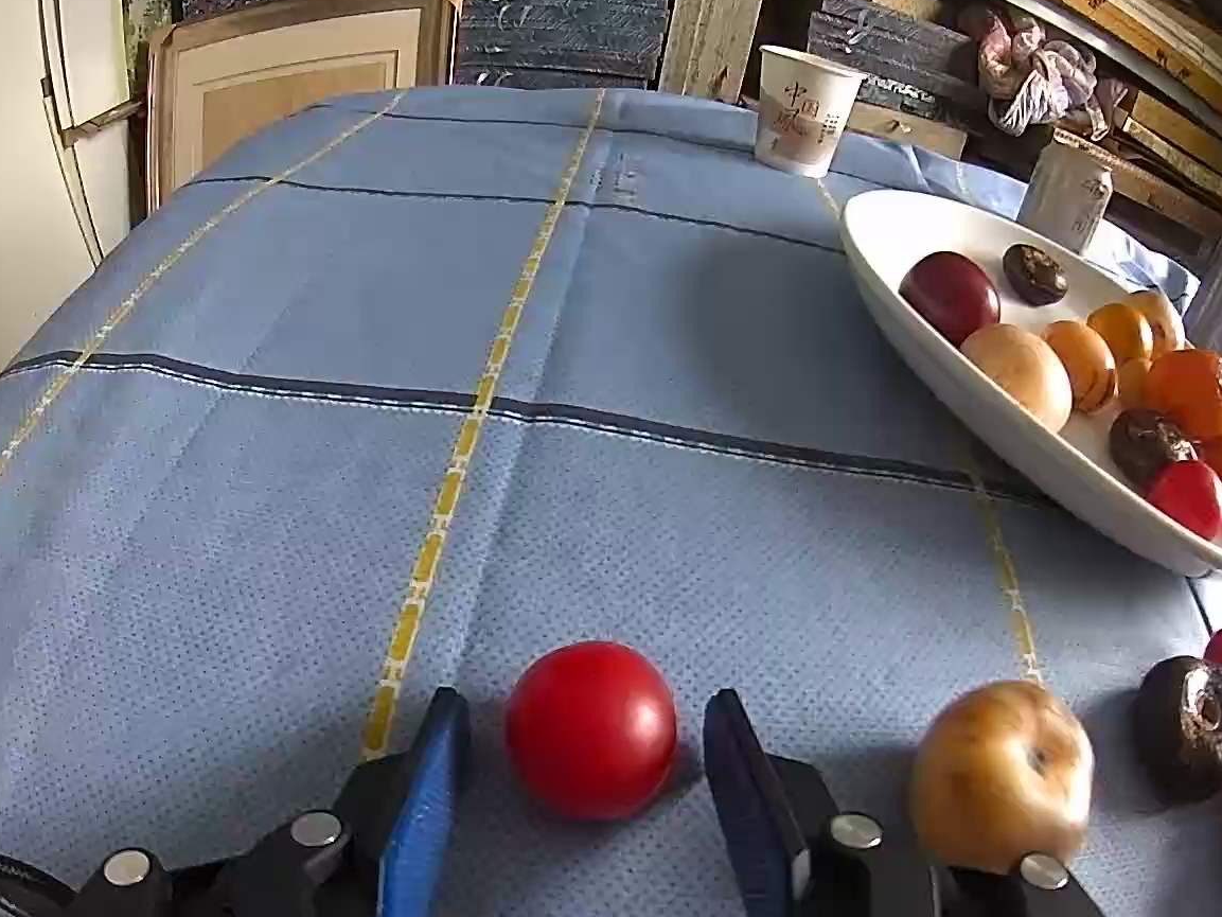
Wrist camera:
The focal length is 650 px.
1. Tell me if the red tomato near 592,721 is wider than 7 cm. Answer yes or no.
No.
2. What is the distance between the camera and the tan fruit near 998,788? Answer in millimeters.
94 mm.
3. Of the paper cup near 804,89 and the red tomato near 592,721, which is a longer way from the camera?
The paper cup.
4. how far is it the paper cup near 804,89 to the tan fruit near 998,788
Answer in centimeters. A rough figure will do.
41 cm.
